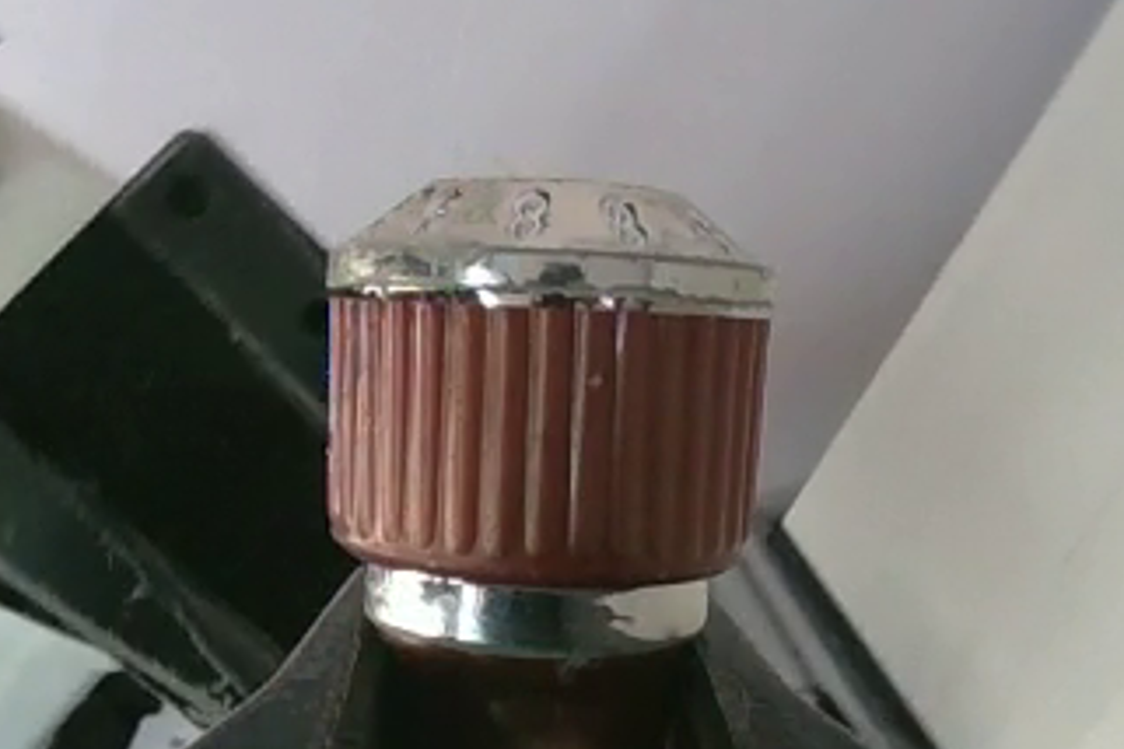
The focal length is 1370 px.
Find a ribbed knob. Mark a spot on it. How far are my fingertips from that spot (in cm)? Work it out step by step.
Where the fingertips would meet: pixel (536, 598), depth ~ 14.9 cm
Ribbed knob: pixel (551, 428), depth ~ 10.9 cm
Ahead = object depth - fingertip depth = 10.9 - 14.9 = -4.0 cm
Right of the fingertips ~ 0.2 cm
Down from the fingertips ~ -1.8 cm
Total distance = sqrt(ahead**2 + right**2 + down**2) = sqrt((-4.0)**2 + 0.2**2 + (-1.8)**2) = 4.4 cm
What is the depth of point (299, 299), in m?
0.24
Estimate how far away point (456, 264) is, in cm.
11.0
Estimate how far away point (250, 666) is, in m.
0.22
